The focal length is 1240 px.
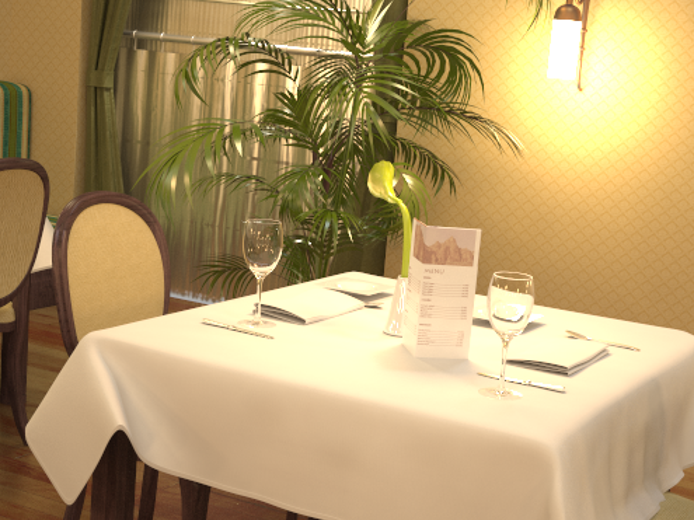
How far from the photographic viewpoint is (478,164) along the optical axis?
5.48 meters

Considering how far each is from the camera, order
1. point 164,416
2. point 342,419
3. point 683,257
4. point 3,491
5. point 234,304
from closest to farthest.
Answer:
1. point 342,419
2. point 164,416
3. point 234,304
4. point 3,491
5. point 683,257

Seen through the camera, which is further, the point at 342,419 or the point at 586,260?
the point at 586,260

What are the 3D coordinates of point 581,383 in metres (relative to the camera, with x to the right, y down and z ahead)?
(0.47, 0.25, 2.46)

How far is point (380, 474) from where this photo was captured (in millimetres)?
2220

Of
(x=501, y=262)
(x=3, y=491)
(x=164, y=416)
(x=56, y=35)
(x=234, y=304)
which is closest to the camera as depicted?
(x=164, y=416)

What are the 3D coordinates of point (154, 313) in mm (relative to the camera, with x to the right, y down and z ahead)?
(-506, 141, 3324)

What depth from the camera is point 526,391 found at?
2360 mm

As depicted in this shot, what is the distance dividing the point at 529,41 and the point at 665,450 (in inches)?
117

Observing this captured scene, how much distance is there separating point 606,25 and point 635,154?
55 cm

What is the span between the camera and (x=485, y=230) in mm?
5503

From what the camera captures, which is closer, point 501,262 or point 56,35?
point 501,262

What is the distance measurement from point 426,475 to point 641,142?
10.6 feet

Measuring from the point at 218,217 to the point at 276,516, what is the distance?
9.75 feet

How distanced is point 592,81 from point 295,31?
64.7 inches

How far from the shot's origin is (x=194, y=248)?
257 inches

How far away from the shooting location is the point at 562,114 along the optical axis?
17.3 ft

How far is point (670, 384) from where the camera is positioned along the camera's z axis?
268 centimetres

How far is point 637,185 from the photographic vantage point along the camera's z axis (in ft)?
16.9

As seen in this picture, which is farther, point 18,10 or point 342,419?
point 18,10

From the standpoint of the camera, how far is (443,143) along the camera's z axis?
5.56 meters

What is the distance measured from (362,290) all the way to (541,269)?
2431 millimetres

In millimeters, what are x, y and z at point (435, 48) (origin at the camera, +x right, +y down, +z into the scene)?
(346, -827, 4852)
